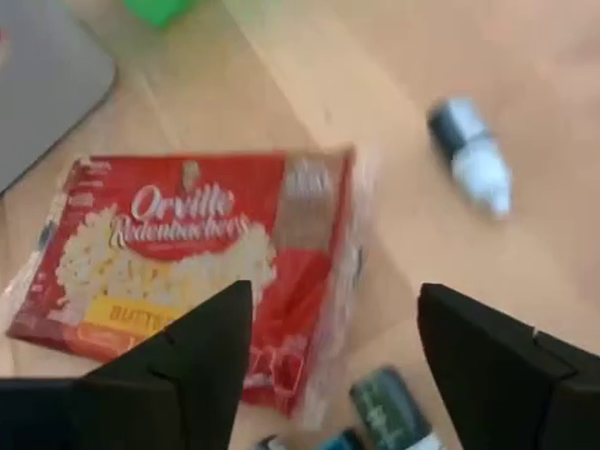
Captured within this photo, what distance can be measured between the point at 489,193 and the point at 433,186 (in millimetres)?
24

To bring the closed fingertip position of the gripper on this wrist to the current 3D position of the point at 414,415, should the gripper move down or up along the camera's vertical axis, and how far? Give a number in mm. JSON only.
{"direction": "down", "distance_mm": 41}

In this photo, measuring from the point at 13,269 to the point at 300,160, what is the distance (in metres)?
0.19

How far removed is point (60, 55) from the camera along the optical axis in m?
0.23

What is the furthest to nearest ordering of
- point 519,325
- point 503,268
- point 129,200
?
1. point 129,200
2. point 503,268
3. point 519,325

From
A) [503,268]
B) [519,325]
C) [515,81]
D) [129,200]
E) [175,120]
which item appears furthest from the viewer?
[175,120]

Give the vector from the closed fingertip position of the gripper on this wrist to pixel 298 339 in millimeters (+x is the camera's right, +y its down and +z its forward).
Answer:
(-10, 22, 34)

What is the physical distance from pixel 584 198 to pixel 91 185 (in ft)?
0.74

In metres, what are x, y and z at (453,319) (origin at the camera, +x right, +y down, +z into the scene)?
(0.032, 0.020, 0.085)

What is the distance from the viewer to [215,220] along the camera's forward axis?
0.589ft

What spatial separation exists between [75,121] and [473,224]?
9.37 inches

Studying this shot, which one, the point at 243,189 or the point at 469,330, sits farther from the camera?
the point at 243,189

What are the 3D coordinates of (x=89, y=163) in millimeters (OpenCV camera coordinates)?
(-119, -35, 224)

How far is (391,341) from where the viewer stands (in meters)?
0.15

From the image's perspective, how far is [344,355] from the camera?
0.502 feet

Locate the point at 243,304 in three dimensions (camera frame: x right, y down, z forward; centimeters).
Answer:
(-1.3, 1.8, 9.3)

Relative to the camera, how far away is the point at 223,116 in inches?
8.74

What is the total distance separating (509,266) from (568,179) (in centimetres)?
4.0

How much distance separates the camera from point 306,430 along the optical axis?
14.7 cm

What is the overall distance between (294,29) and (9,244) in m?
0.22

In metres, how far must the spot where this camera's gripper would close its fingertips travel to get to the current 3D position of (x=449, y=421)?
0.07

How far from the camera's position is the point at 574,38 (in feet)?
0.55

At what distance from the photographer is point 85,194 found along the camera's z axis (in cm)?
21.4

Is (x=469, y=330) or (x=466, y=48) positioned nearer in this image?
(x=469, y=330)

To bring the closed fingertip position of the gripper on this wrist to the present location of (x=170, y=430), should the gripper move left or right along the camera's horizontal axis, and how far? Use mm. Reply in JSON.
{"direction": "left", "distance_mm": 27}

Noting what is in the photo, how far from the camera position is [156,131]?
23.6 cm
